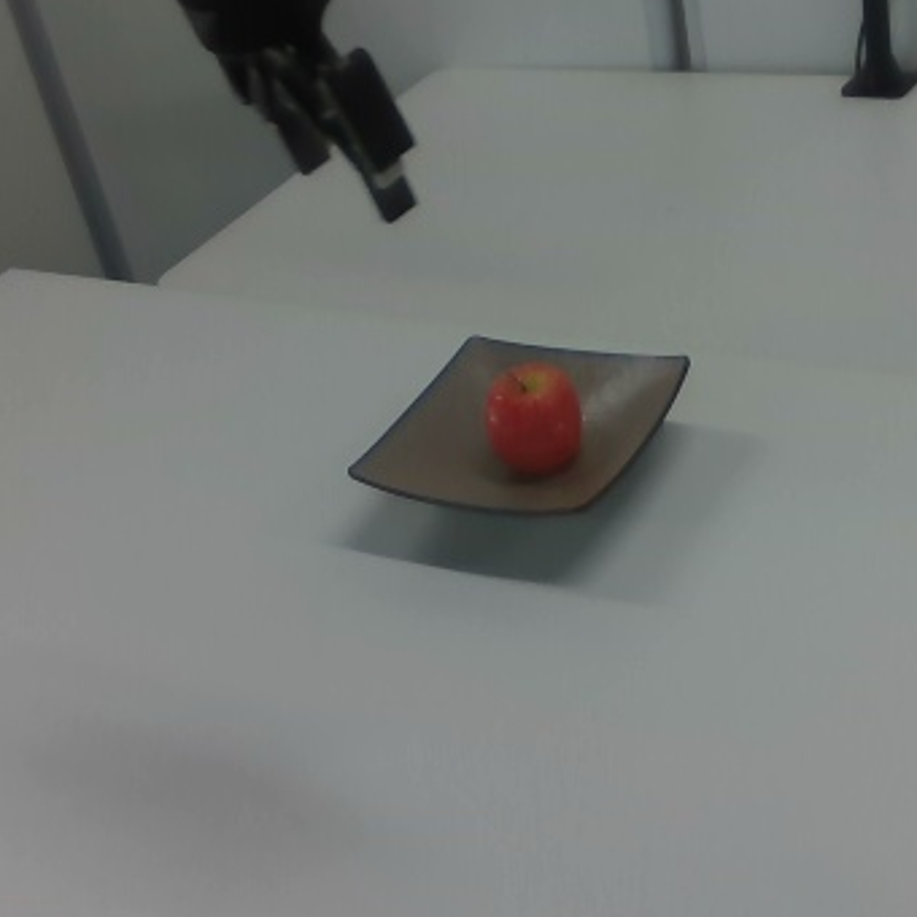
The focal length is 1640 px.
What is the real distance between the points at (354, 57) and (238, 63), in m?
0.128
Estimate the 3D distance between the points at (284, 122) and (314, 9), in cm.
11.7
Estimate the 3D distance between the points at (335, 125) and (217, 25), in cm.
7.8
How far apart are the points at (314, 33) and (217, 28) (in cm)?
4.8
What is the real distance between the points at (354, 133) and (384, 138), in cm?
2.2
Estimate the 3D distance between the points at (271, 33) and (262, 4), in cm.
1.6
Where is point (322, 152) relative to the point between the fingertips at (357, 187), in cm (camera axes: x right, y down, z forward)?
-2.3, -2.4, 2.8
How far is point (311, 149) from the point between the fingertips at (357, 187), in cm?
4.5
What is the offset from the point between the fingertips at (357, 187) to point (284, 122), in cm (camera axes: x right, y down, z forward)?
-4.2, -3.7, 0.6
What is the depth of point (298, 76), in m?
0.836
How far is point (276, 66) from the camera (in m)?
0.850
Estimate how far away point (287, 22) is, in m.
0.811
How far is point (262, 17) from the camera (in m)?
0.805
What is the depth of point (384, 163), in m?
0.833
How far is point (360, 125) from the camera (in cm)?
81.9
